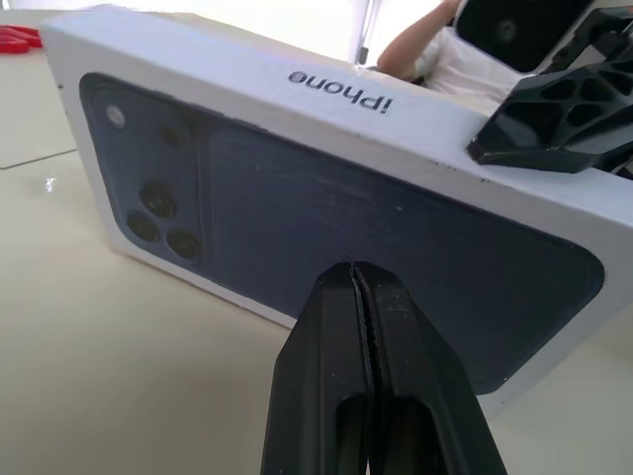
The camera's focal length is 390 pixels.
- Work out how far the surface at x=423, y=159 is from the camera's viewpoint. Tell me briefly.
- Close to 9.4 centimeters.
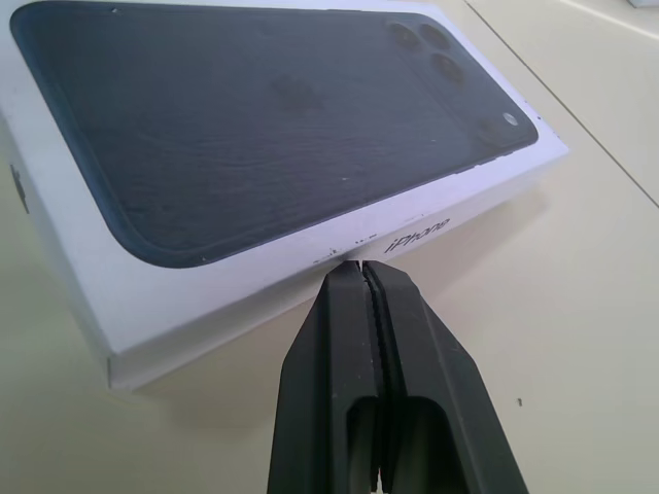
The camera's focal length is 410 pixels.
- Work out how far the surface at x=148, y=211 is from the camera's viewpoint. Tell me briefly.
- Close to 7.8 centimeters.
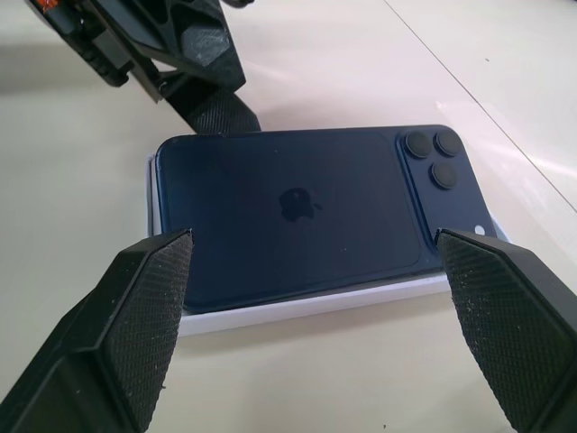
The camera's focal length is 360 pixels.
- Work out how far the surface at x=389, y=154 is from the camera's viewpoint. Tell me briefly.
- Close to 17.3 centimeters.
